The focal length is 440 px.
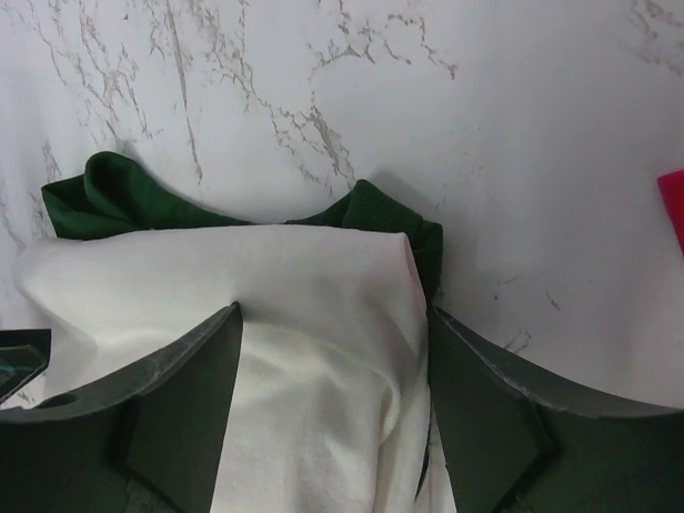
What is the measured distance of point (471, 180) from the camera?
13.8 cm

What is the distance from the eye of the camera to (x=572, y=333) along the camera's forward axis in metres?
0.13

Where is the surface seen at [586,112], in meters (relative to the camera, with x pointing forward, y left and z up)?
(0.118, -0.067, 0.039)

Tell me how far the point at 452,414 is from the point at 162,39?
8.26 inches

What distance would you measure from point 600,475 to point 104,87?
0.28 meters

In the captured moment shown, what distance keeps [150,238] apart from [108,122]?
0.10 metres

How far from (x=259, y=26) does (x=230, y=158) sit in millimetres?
56

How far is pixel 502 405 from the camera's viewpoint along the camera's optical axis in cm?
8.0

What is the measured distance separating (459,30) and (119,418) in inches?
5.31

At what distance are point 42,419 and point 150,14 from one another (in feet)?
0.71

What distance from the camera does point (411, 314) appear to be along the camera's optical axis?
133mm

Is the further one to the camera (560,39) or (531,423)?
(560,39)

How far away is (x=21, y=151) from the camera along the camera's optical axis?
0.31 m

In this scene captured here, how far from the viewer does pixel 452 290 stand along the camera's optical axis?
14.7 centimetres

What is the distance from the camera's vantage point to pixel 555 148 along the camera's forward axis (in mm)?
123

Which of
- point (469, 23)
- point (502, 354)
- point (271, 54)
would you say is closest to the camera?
point (502, 354)

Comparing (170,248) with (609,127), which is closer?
(609,127)

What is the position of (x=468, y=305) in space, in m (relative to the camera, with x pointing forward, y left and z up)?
(0.145, -0.042, -0.016)

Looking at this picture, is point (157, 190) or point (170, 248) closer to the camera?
point (170, 248)

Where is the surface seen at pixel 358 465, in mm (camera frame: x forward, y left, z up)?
(138, -5, -67)

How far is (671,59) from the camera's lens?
0.349 ft

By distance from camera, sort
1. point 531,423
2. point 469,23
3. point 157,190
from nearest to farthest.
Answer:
point 531,423
point 469,23
point 157,190

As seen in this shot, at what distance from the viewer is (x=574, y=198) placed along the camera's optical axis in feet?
0.40
